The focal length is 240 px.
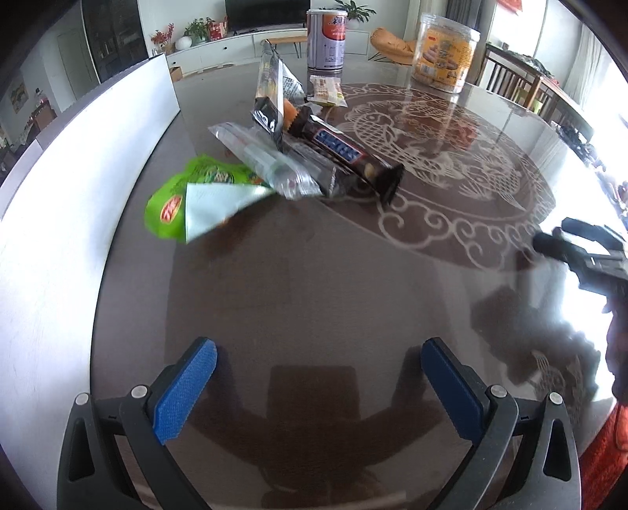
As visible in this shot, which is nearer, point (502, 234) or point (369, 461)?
point (369, 461)

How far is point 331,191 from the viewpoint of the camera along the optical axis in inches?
6.02

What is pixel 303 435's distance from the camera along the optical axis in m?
0.095

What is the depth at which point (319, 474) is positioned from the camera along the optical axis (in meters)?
0.085

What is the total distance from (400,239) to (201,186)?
0.413 ft

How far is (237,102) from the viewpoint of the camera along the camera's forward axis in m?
0.248

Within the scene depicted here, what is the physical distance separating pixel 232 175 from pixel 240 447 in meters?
0.162

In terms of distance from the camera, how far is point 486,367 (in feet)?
0.353

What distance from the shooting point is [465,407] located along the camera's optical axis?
6.2cm

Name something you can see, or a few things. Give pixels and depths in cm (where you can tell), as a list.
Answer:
- dark glossy tabletop (314,275): 13.4 cm
- white board (79,165)
- clear biscuit jar (446,59)
- dark chocolate bar (345,153): 15.4 cm
- green packet (177,196): 12.1 cm
- purple-labelled can (327,41)

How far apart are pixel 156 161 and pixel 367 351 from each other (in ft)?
0.846

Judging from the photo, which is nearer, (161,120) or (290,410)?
(290,410)

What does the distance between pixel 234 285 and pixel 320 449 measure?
0.098m

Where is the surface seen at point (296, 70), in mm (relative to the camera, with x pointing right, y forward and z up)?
(-37, 317, 348)

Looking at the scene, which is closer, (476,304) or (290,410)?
(290,410)

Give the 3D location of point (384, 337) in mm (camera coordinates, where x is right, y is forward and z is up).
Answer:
(34, 118, -35)

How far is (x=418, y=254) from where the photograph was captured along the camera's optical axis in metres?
0.142

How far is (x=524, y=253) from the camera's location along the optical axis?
5.74 inches
